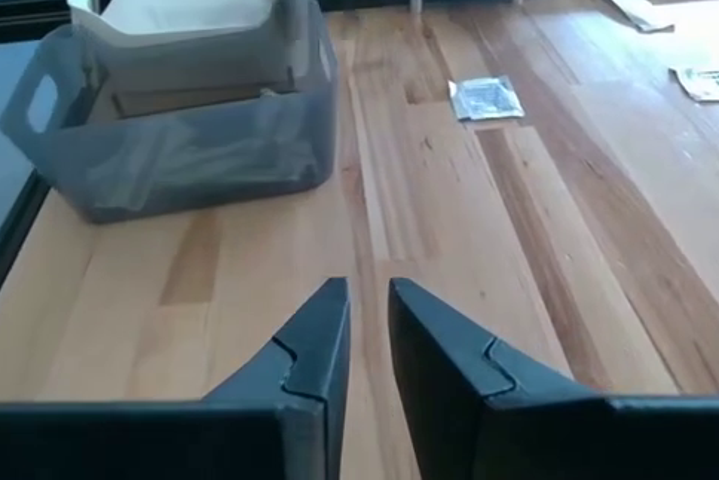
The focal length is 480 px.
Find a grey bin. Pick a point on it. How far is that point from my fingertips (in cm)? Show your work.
Where the fingertips would meet: pixel (374, 297), depth: about 10.9 cm
Grey bin: pixel (135, 167), depth: about 29.4 cm
Ahead = object depth - fingertip depth = 29.4 - 10.9 = 18.5 cm
Right of the fingertips: about -12.8 cm
Down from the fingertips: about -4.8 cm
Distance = sqrt(ahead^2 + right^2 + down^2) = sqrt(18.5^2 + (-12.8)^2 + (-4.8)^2) = 23.0 cm
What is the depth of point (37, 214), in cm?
33.2
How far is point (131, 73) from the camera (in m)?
0.386
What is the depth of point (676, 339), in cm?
23.5
